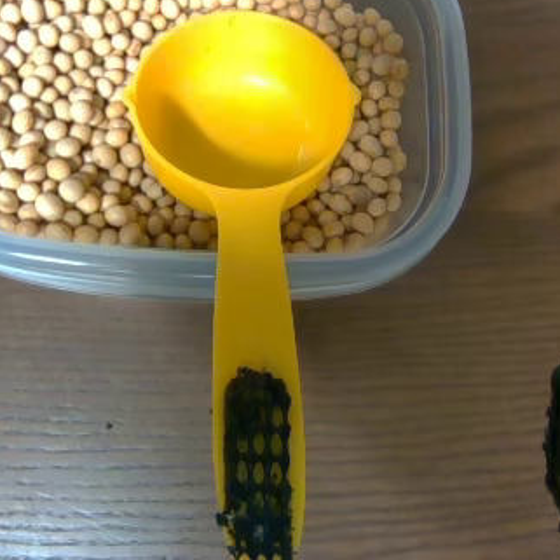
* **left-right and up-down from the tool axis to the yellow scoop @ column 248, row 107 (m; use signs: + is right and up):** (0.001, 0.034)
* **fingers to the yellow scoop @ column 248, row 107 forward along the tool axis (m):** 0.118
